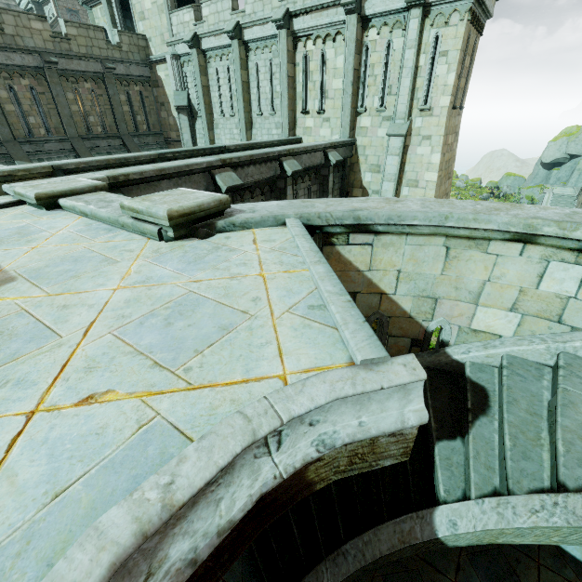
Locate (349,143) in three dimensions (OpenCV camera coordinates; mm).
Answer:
(2822, -7167, 14488)

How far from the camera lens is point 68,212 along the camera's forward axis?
4.64 meters

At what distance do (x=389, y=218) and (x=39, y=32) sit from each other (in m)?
22.8

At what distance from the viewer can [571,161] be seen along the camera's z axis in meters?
35.1

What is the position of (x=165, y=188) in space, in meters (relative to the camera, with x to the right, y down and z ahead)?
(-3.21, -2.62, 7.58)

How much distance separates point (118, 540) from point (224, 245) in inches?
105

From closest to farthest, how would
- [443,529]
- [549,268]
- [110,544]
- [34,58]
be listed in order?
[110,544] < [443,529] < [549,268] < [34,58]

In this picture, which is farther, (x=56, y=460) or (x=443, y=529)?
(x=443, y=529)

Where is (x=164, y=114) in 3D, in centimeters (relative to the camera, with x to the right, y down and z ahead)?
(-939, -1302, 2197)

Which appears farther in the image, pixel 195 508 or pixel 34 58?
pixel 34 58

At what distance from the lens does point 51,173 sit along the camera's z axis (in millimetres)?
8103

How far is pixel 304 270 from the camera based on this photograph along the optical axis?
2.72 metres

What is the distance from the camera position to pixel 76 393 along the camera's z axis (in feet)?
5.04

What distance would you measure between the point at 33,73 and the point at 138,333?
22.7 metres

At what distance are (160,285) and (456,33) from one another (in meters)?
14.9

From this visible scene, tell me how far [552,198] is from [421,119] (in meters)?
28.4

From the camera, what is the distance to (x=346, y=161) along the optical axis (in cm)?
1511

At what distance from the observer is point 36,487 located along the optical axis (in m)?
1.14

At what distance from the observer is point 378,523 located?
350cm

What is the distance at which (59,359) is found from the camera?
176cm

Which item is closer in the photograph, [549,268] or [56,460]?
[56,460]

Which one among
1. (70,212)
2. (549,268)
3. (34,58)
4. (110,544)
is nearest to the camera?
(110,544)

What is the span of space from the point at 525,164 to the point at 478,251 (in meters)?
102
